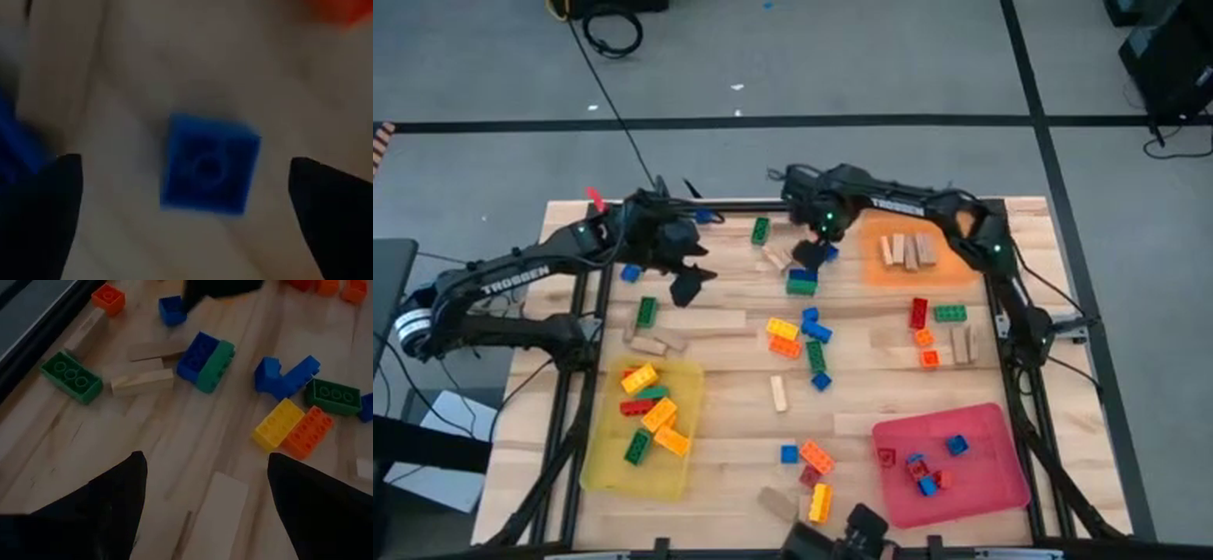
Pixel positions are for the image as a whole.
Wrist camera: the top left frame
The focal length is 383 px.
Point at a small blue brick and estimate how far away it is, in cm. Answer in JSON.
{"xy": [209, 163], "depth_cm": 13.9}
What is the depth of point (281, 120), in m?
0.159
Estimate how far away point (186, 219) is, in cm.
16.8
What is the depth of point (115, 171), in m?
0.162
